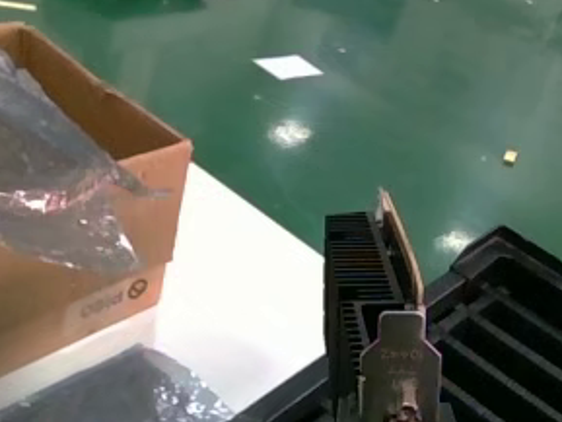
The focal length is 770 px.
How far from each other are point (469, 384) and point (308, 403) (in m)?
0.135

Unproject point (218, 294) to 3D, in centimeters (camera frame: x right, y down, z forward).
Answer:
(-5.5, 7.4, 71.0)

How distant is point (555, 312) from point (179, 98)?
81.00 inches

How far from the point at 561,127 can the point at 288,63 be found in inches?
44.85

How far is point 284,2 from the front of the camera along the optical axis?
3.497m

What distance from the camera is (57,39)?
103.52 inches

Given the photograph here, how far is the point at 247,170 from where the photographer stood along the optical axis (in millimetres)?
2237

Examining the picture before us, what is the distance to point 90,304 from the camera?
2.006 feet

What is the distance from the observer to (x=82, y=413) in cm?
55.6

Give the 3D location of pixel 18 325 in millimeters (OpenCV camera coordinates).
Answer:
(-183, 79, 563)

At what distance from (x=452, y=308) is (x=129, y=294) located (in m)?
0.263

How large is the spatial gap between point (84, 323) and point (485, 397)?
1.019 feet

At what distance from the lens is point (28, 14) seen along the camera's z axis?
9.014ft

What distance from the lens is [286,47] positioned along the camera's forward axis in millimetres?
3064

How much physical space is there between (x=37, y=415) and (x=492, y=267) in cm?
33.8

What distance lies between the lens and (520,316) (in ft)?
1.836

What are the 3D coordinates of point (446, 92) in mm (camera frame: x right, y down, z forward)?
(678, -486, 3055)

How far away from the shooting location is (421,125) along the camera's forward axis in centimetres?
273.6
